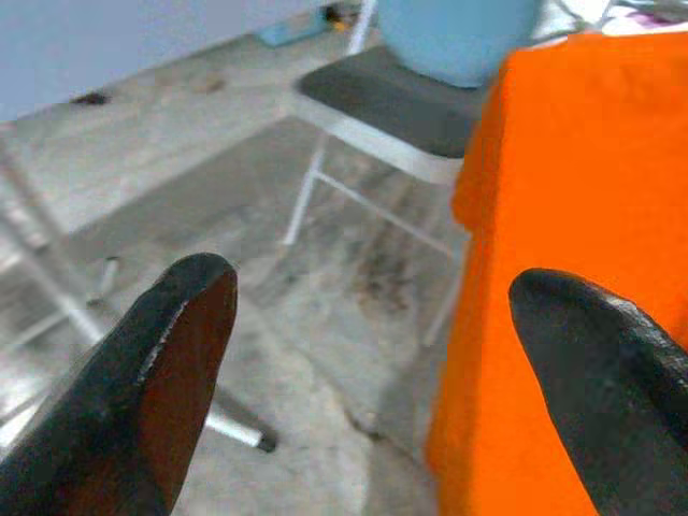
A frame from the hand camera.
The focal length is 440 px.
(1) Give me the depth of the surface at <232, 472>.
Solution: It's about 73.2 cm away.
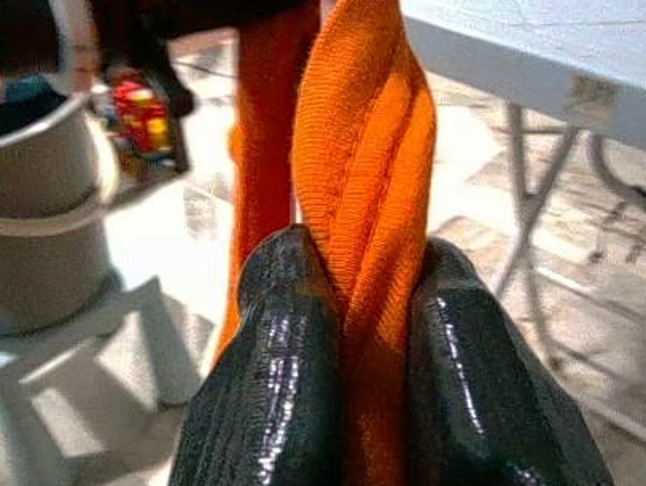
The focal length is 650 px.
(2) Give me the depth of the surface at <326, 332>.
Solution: It's about 6.6 cm away.
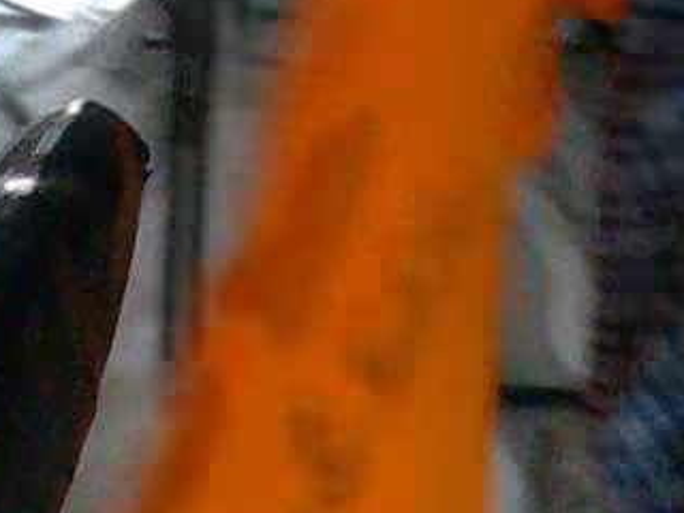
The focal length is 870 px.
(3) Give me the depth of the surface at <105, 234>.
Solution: It's about 8.5 cm away.
